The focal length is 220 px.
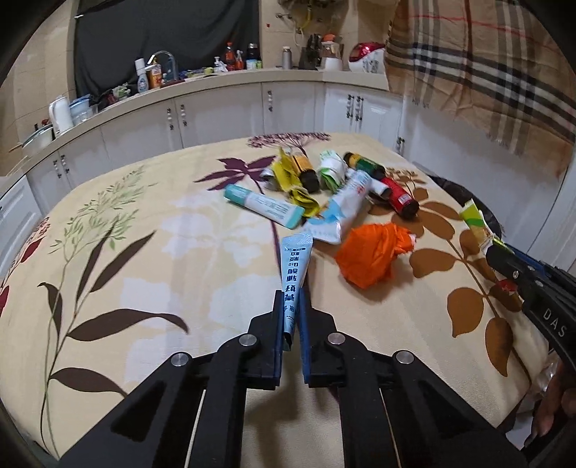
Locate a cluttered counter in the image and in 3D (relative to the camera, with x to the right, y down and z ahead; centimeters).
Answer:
(216, 77), at (-35.1, -77.0, 78.4)

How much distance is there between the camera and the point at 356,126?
2.892ft

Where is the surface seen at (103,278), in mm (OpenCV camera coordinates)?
(-175, 35, 148)

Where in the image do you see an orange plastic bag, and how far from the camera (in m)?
(367, 256), 0.126 m

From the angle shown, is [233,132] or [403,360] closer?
[403,360]

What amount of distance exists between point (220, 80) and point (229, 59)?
664 mm

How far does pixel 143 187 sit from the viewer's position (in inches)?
11.05

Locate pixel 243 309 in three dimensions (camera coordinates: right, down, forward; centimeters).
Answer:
(-3.1, 4.5, 13.8)

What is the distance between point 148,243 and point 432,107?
0.70 metres

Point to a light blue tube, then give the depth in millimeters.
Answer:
(296,257), 139 millimeters

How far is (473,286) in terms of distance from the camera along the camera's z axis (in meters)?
0.14

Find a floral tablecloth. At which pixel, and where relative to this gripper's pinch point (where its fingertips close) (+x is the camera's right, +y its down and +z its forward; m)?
(162, 270), offset (-0.107, -0.011, 0.030)

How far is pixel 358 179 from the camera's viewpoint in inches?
7.96

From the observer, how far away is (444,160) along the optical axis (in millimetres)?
524

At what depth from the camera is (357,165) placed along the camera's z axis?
275 millimetres

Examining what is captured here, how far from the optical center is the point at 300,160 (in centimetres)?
26.4

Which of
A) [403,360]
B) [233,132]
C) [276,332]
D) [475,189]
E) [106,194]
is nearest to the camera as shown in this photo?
[403,360]

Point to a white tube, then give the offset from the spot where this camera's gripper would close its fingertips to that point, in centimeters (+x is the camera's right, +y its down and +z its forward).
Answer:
(346, 202), offset (4.6, -6.8, 4.9)

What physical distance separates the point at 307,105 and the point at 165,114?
748 mm

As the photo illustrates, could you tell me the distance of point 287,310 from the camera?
0.349 ft

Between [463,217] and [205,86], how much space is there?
1.11m

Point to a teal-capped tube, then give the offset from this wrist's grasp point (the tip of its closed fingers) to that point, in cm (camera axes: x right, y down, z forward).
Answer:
(263, 205), offset (-2.7, -6.9, 7.9)

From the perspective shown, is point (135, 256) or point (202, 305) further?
point (135, 256)
